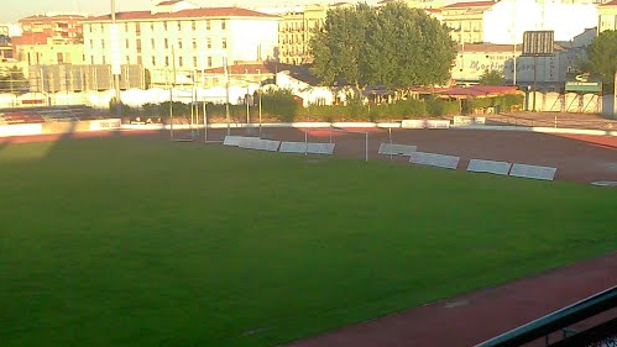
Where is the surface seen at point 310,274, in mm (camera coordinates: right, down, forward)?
(70, 2685, 24644)

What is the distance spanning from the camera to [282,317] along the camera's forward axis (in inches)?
802

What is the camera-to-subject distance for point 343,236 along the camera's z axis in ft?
98.7

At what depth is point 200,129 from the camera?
7862cm

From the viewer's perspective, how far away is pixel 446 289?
22.5 meters

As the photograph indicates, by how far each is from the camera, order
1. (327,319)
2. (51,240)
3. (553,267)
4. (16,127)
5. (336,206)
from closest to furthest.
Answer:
1. (327,319)
2. (553,267)
3. (51,240)
4. (336,206)
5. (16,127)

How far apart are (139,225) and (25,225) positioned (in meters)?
3.94

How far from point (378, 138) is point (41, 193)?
32.1 meters

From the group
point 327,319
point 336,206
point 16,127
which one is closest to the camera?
point 327,319

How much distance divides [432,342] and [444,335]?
574 mm

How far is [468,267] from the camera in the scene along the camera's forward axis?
25095 mm

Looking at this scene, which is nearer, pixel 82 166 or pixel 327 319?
pixel 327 319

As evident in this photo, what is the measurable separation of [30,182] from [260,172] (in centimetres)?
1114

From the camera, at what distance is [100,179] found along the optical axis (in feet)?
153

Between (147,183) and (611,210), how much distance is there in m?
21.6

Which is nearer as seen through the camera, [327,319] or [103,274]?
[327,319]

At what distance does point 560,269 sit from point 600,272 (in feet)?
3.48

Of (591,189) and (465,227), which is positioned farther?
(591,189)

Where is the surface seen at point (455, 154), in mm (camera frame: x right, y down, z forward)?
(8954, -1143, 56305)

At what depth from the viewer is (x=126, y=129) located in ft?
256

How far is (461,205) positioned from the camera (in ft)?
120

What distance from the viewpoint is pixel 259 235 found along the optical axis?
100ft

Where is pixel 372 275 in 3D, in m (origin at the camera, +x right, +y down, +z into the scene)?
(1.68, 2.69, 24.27)
